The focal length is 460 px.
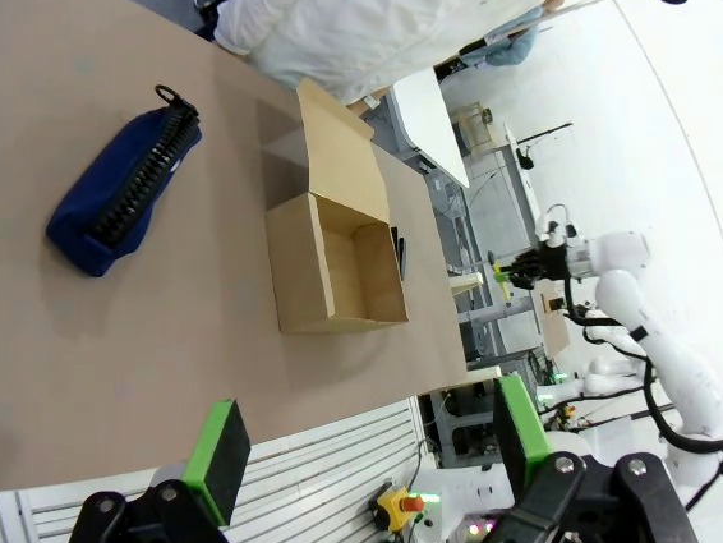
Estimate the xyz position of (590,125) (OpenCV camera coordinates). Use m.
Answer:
(2.257, -1.427, 4.013)

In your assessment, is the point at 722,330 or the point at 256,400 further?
the point at 722,330

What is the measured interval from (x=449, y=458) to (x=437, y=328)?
6.508ft

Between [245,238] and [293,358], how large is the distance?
18.1 cm

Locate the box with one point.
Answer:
[335,260]

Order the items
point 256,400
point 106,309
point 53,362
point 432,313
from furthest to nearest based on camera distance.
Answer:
1. point 432,313
2. point 256,400
3. point 106,309
4. point 53,362

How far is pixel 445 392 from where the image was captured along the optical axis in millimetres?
2910

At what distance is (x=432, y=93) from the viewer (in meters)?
1.738

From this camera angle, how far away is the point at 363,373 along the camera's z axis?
0.788 metres

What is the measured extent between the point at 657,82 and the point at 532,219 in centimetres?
214.0

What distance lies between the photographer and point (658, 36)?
3610 mm

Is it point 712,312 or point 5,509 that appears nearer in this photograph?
point 5,509

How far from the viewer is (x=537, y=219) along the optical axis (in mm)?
3481

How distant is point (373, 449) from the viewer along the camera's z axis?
0.979 meters

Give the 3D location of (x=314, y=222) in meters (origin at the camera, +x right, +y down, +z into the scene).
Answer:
(-0.064, -0.066, 0.628)

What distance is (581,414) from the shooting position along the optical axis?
3.149 meters

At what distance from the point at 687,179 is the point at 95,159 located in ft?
14.917

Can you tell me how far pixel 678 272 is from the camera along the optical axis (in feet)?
11.463
